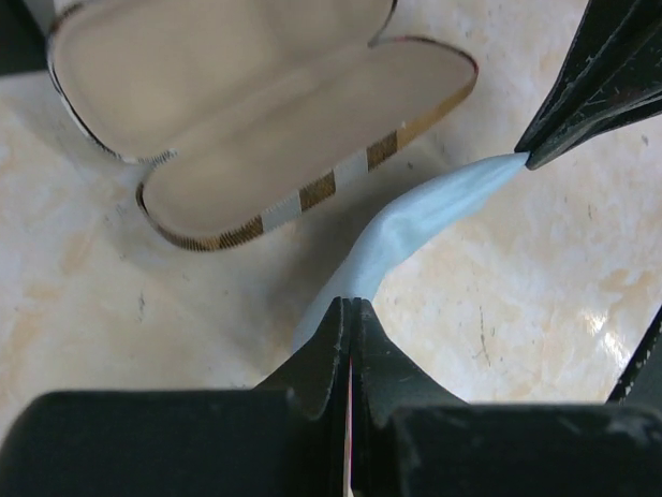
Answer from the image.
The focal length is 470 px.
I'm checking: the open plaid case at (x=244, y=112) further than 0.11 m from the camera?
yes

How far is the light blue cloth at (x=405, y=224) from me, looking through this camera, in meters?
0.177 m

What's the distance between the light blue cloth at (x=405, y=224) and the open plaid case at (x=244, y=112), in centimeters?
9.4 cm

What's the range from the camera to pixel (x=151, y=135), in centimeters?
19.6 cm

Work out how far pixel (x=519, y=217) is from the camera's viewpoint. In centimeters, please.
26.6 cm

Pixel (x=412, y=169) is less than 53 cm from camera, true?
yes

